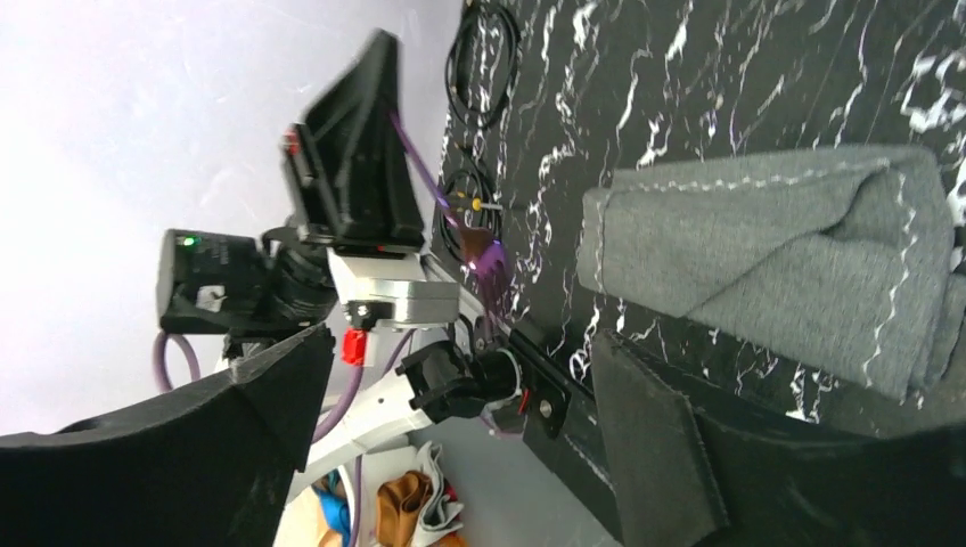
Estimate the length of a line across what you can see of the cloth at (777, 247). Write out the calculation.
Physical size ≈ 13.7 cm
Opposite edges: (745, 338), (812, 151)
Size in pixels = √((812 - 745)² + (338 - 151)²) = 199 px
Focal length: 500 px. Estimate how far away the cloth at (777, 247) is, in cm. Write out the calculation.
Distance = focal length · physical size / size in pixels = 500 · 13.7 / 199 = 34.4 cm
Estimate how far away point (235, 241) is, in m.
0.324
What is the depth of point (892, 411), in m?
0.306
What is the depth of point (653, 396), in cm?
8.9
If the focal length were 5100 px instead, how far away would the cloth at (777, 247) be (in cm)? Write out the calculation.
Distance = focal length · physical size / size in pixels = 5100 · 13.7 / 199 = 351.1 cm
